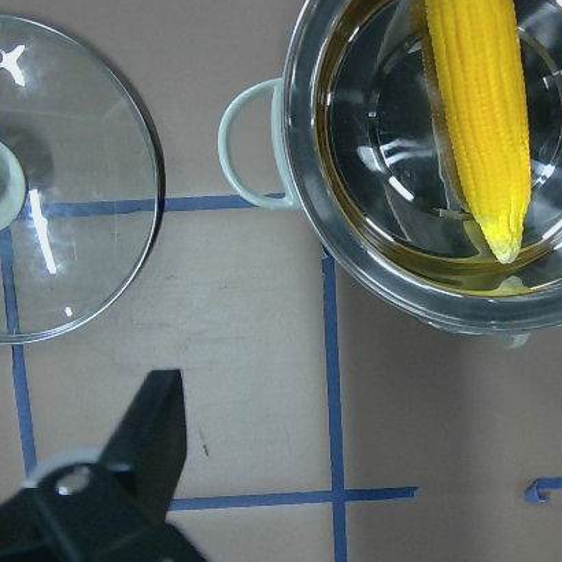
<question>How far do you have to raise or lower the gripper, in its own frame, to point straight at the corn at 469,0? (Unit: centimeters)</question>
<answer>Up 12.4cm.</answer>
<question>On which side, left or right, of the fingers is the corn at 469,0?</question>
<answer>Right.</answer>
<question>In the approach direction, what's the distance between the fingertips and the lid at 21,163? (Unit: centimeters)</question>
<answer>31.0cm.</answer>
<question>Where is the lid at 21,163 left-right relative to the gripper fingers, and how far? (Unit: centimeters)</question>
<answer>Left 24.1cm.</answer>
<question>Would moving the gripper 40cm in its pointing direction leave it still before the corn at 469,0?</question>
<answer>Nope.</answer>
